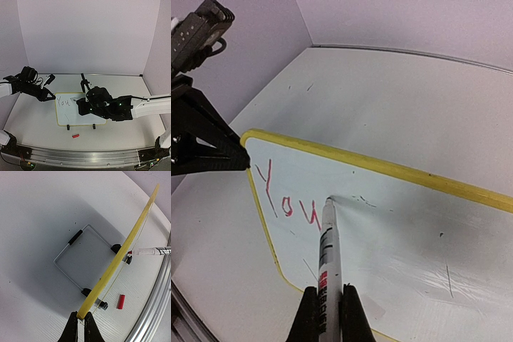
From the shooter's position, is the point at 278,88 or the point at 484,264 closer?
the point at 484,264

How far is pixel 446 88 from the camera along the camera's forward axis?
44.8cm

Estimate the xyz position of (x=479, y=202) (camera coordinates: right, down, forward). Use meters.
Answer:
(0.067, 0.015, 0.106)

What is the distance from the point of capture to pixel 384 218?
14.6 centimetres

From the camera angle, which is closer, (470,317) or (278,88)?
(470,317)

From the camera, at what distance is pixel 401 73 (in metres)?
0.509

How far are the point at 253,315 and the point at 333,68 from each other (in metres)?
0.564

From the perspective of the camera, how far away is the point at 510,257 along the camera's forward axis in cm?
10.8

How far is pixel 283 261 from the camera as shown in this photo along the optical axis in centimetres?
25.9

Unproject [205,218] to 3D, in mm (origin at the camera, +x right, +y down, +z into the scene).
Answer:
(-263, 93, 418)

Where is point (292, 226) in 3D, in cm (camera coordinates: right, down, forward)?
(-4.3, 4.9, 20.9)

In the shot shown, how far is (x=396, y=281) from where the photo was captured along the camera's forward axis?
0.560ft

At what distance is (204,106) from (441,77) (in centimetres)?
46.0

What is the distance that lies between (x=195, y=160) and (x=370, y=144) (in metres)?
0.292

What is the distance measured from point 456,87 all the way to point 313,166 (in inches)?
16.39

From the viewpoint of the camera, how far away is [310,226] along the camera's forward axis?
0.637 feet

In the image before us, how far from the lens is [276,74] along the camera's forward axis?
2.217ft

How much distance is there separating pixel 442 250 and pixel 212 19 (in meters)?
0.203

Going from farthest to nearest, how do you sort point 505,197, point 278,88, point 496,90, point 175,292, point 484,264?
point 278,88 > point 496,90 > point 175,292 > point 484,264 > point 505,197

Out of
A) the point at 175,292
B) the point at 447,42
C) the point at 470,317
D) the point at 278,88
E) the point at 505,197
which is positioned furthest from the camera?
the point at 278,88

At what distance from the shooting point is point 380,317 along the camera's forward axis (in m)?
0.213

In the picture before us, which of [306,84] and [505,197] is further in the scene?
[306,84]

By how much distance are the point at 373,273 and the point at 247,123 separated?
48.9cm
